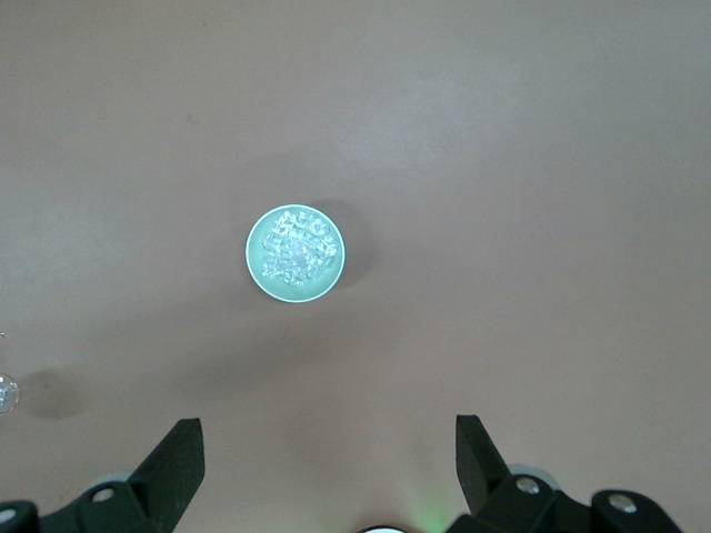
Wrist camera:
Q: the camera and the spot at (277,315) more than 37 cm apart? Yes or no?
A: yes
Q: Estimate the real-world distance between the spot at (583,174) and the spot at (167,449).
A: My estimate is 64.9 cm.
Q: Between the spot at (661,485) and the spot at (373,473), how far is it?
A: Estimated: 47.6 cm.
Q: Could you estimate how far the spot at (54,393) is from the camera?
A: It's about 67.3 cm away.
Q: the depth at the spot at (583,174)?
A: It's 61.5 cm away.
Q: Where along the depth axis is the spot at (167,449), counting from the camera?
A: Estimated at 12.5 cm.
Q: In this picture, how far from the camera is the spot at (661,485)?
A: About 70.3 cm from the camera.
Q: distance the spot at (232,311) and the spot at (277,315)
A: ~6.8 cm
